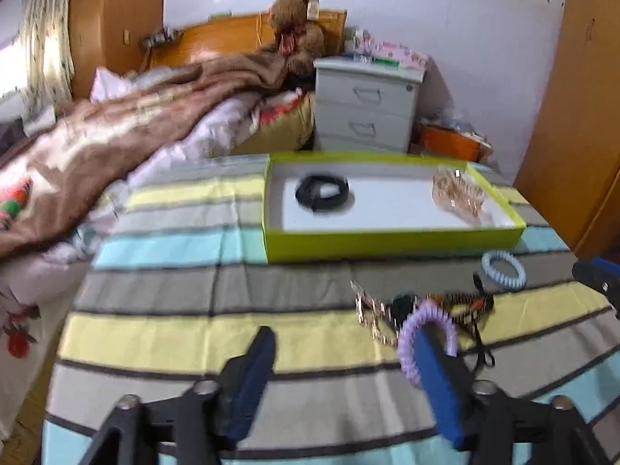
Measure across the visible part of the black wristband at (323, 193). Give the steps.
Real span ≈ 5.8 cm
Endpoints: (295, 193), (349, 193)
Span in the image = 349 − 295 = 54 px
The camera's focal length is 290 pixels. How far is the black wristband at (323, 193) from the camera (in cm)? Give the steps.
Depth = focal length × real span ÷ span in the image = 290 × 5.8 ÷ 54 = 31.1 cm
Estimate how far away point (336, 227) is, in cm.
28.4
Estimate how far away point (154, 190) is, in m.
0.315
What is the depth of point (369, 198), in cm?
33.1
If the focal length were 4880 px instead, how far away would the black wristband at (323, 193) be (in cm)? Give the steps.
Depth = focal length × real span ÷ span in the image = 4880 × 5.8 ÷ 54 = 524.1 cm
